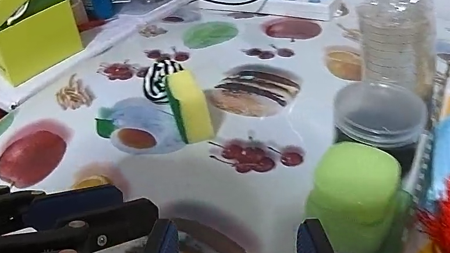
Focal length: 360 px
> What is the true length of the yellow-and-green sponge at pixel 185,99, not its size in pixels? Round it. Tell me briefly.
That's around 7 cm.
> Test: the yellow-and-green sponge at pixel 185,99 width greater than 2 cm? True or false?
true
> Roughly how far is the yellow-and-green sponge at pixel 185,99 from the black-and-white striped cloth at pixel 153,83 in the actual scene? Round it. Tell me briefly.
Estimated: 11 cm.
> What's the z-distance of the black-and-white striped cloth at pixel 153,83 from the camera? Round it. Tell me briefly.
Maybe 40 cm.
